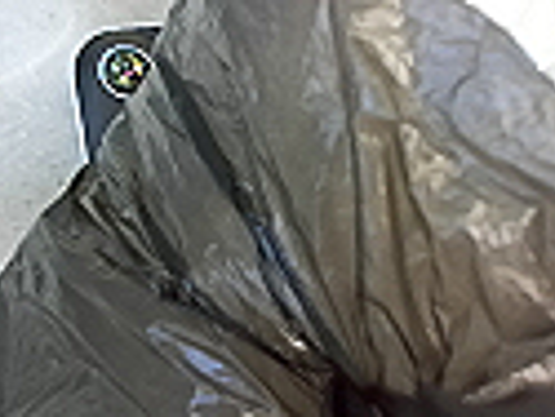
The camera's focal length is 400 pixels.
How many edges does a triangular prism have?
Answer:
Nine edges
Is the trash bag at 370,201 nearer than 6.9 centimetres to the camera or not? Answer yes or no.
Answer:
no
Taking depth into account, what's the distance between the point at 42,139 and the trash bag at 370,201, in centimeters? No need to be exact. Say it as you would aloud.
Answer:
seventy-six centimetres
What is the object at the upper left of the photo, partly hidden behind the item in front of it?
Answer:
It is a dark, rounded object bearing a small round emblem, though its exact identity is unclear.
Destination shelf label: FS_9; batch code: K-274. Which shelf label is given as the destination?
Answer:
The destination shelf label is FS_9.
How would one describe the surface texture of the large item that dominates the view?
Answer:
Its surface is creased and wrinkled, with folds gathering toward the bottom of the photo.
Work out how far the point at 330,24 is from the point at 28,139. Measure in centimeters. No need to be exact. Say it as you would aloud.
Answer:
seventy-five centimetres
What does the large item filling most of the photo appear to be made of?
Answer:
It appears to be made of thin, shiny plastic film.
